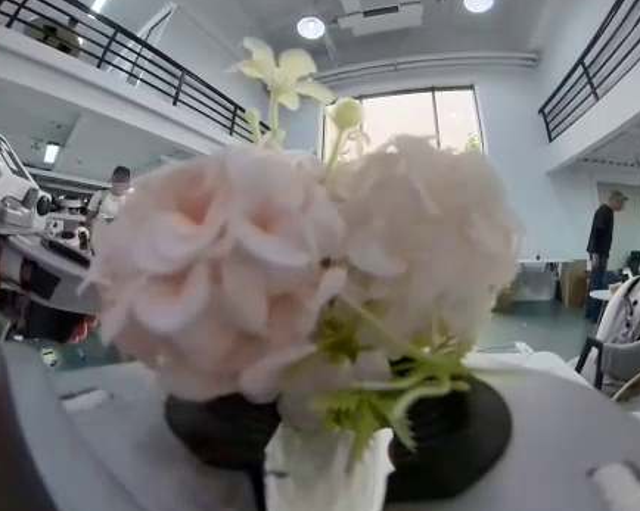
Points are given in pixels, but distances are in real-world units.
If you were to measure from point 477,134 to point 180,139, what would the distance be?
5.657 meters

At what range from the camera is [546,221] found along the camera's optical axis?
2.921 metres

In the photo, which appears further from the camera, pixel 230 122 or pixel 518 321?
pixel 230 122

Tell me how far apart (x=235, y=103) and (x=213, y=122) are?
74.7cm

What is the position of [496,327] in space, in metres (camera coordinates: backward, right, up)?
(-2.272, 2.142, -0.961)

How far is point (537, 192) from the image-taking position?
2950mm

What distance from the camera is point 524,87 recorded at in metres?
2.718

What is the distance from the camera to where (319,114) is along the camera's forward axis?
482.0 cm

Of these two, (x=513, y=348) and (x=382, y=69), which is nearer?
(x=513, y=348)

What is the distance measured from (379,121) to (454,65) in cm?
214.7

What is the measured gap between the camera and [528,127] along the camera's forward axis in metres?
2.848

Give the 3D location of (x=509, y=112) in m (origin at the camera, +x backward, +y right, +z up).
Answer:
(-2.995, 3.773, 2.767)

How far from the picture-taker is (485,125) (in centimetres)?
329.0

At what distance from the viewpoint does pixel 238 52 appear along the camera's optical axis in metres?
3.716

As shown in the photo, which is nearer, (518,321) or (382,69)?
(518,321)

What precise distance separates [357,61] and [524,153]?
4181mm

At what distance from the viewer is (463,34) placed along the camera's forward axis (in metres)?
2.860
